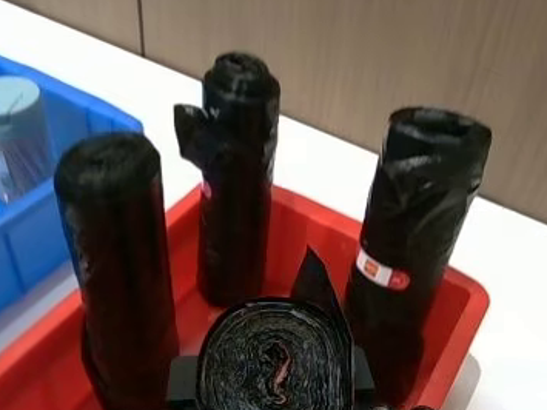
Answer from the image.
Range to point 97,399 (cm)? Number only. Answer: 31.9
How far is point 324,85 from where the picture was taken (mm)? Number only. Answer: 519
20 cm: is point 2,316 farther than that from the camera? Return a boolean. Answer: true
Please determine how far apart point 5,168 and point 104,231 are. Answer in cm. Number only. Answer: 22.2
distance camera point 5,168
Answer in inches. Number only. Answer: 16.3
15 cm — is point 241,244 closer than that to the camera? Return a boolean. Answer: false
